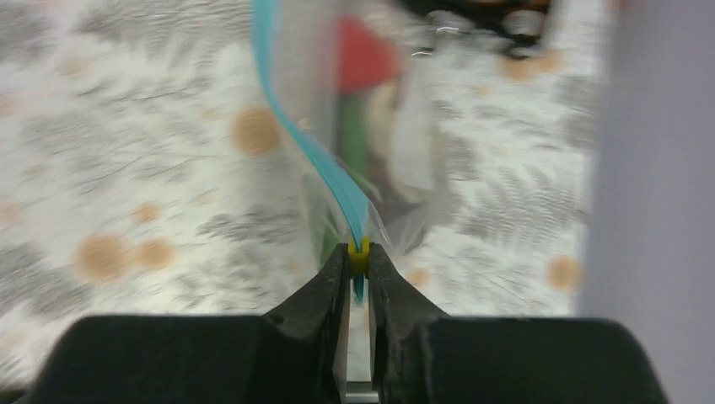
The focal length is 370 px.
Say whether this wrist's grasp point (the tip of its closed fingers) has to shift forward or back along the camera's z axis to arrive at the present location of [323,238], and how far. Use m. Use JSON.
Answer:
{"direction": "forward", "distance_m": 0.205}

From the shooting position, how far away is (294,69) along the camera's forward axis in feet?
1.129

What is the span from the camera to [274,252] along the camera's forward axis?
1.130ft

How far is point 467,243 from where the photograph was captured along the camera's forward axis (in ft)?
1.273

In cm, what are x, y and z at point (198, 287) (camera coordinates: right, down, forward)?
(-14.8, 7.4, 33.1)

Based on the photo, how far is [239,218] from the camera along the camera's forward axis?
336 millimetres

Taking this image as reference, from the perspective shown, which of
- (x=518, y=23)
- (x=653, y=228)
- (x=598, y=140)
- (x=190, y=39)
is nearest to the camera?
(x=190, y=39)

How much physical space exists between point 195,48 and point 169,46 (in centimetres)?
2.2

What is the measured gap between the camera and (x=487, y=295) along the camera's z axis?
1.300 feet

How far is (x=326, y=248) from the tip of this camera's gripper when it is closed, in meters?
0.210

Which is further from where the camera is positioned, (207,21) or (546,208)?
(546,208)

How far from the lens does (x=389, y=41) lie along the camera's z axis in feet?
1.175

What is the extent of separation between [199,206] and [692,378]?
481 millimetres

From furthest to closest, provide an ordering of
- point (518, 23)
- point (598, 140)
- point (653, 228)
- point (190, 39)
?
1. point (598, 140)
2. point (653, 228)
3. point (518, 23)
4. point (190, 39)

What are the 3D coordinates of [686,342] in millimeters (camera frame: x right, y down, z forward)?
(308, 129, 341)

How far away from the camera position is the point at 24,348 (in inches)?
11.92

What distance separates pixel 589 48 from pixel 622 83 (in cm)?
5.7

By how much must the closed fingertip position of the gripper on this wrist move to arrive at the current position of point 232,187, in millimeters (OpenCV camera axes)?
(-117, -36, 184)

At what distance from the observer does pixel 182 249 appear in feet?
1.072

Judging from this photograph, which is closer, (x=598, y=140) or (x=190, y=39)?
(x=190, y=39)

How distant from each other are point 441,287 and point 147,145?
31.2cm

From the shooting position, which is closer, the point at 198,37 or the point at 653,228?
the point at 198,37

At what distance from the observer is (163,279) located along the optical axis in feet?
1.064

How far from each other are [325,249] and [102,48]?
260 millimetres

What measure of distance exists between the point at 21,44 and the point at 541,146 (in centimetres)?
49.2

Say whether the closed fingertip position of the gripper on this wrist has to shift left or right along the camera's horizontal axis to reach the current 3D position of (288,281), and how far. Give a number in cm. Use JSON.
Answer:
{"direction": "left", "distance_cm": 6.8}

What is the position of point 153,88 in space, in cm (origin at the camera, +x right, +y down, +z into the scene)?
(-18.1, -10.2, 31.5)
